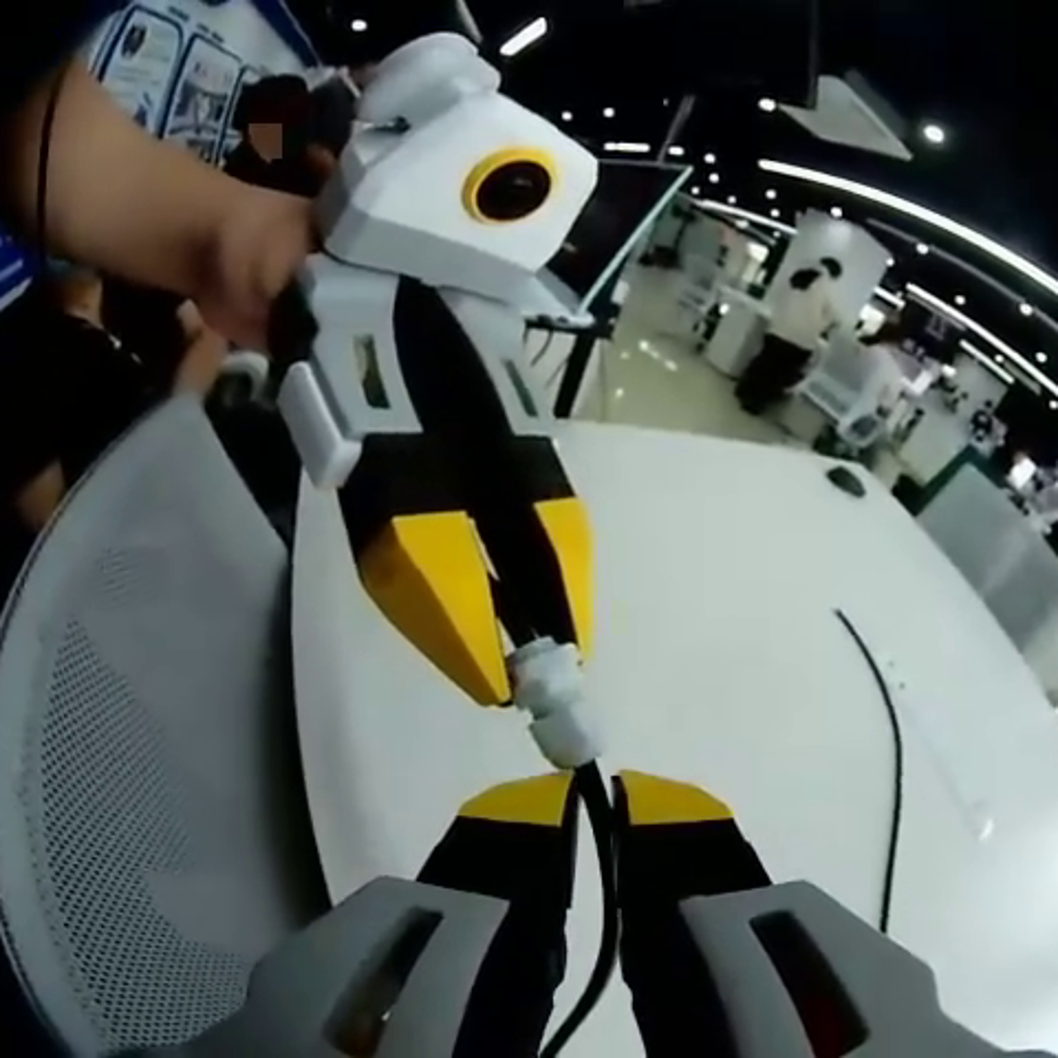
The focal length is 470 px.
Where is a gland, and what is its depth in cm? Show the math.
Position in the image: (552, 697)
Endpoints: (526, 712), (587, 694)
Size in the image = sqrt((587 - 526)**2 + (712 - 694)**2) = 64 px
Real size ~ 1.5 cm
Distance from the camera = focal length * real size / size in the image = 470 * 1.5 / 64 = 11.0 cm
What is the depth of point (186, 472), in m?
0.214
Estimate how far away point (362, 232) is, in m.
0.093
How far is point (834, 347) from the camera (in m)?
2.486
